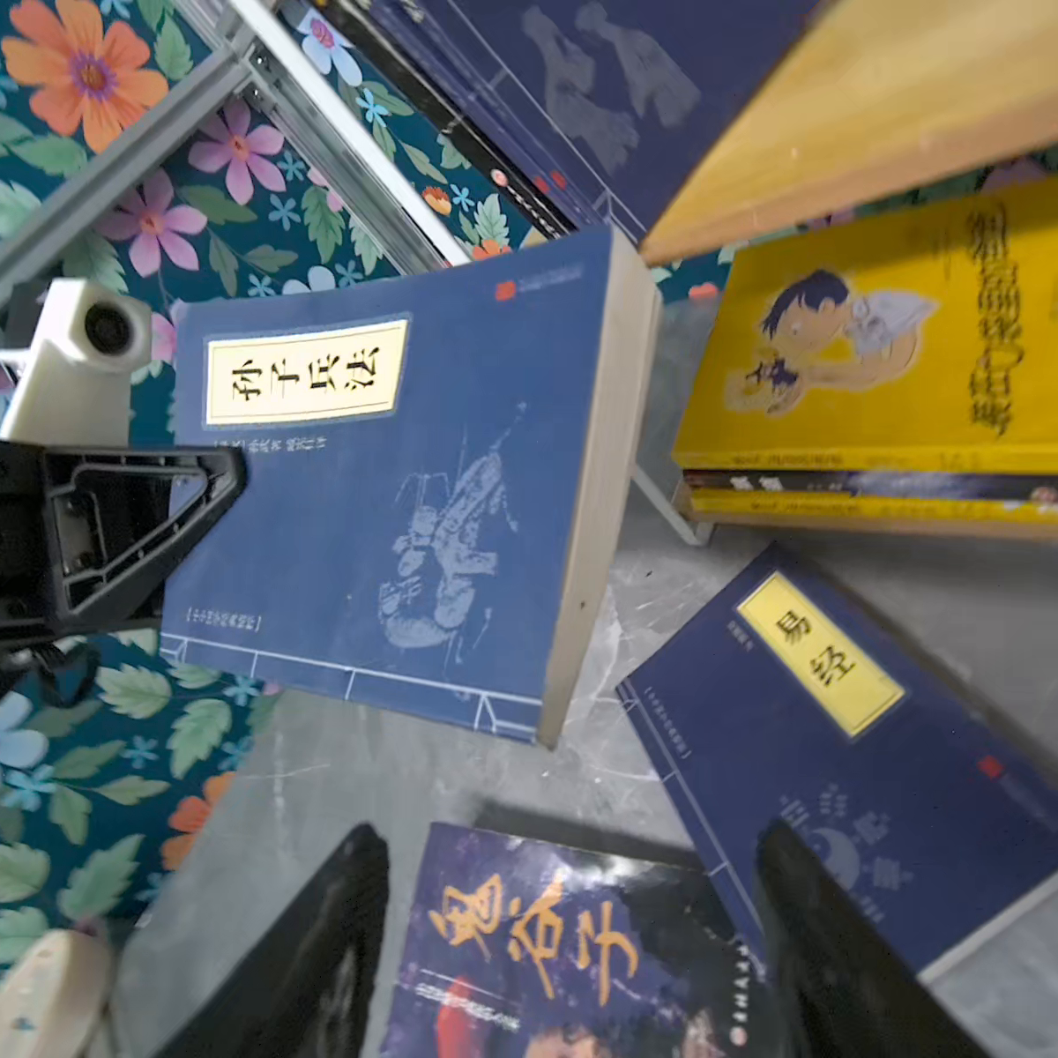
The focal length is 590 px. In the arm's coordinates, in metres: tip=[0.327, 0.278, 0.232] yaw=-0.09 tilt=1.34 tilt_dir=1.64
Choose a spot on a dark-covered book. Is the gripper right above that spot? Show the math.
Dark-covered book: pixel (574, 953)
Going straight down, the gripper lands at: (898, 1043)
Error right in the image: about -0.131 m
Error up in the image: about 0.041 m
Image right, in the arm's axes = (cos(yaw), sin(yaw)) = (cos(-0.09), sin(-0.09)) = (0.996, -0.090)
Image up, in the arm's axes = (-sin(yaw), cos(yaw)) = (0.090, 0.996)
Move = error right * image right + error up * image up = -0.131 * (0.996, -0.090) + 0.041 * (0.090, 0.996) = (-0.127, 0.053) m
Goal = tip + move = (0.327, 0.278) + (-0.127, 0.053) = (0.200, 0.331) m
Length of the move = sqrt((-0.127)^2 + 0.053^2) = 0.138 m
Lined up (within 0.02 m)? 0.138 >= 0.02, so no
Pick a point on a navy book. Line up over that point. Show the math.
Navy book: pixel (604, 90)
Going straight down, the gripper lands at: (898, 1043)
Error right in the image: about 0.048 m (as if seen from straight overhead; perspective puts the point's pixel left of the landing spot)
Error up in the image: about 0.211 m
Image right, in the arm's axes = (cos(yaw), sin(yaw)) = (cos(-0.09), sin(-0.09)) = (0.996, -0.090)
Image up, in the arm's axes = (-sin(yaw), cos(yaw)) = (0.090, 0.996)
Move = error right * image right + error up * image up = 0.048 * (0.996, -0.090) + 0.211 * (0.090, 0.996) = (0.067, 0.206) m
Goal = tip + move = (0.327, 0.278) + (0.067, 0.206) = (0.394, 0.484) m
Length of the move = sqrt(0.067^2 + 0.206^2) = 0.217 m
Lined up to begin with (within 0.02 m)? 0.217 >= 0.02, so no
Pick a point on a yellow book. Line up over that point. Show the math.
Yellow book: pixel (974, 336)
Going straight down, the gripper lands at: (898, 1043)
Error right in the image: about 0.140 m
Error up in the image: about 0.210 m
Image right, in the arm's axes = (cos(yaw), sin(yaw)) = (cos(-0.09), sin(-0.09)) = (0.996, -0.090)
Image up, in the arm's axes = (-sin(yaw), cos(yaw)) = (0.090, 0.996)
Move = error right * image right + error up * image up = 0.140 * (0.996, -0.090) + 0.210 * (0.090, 0.996) = (0.158, 0.197) m
Goal = tip + move = (0.327, 0.278) + (0.158, 0.197) = (0.485, 0.475) m
Length of the move = sqrt(0.158^2 + 0.197^2) = 0.253 m
Lined up to begin with (within 0.02 m)? 0.253 >= 0.02, so no
